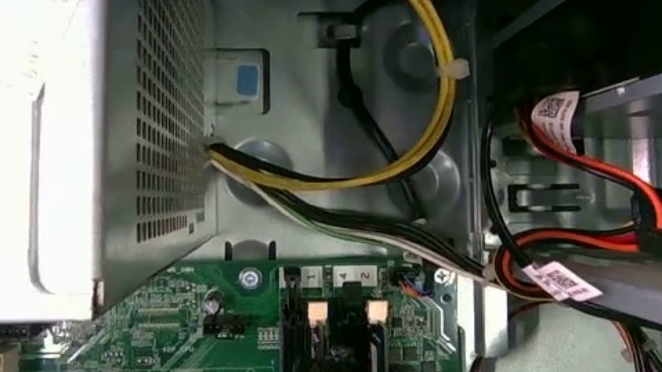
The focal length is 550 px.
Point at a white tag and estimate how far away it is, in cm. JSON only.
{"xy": [554, 111], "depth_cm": 15.6}
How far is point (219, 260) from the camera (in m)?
0.209
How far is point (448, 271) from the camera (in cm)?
20.8
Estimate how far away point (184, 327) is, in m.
0.205
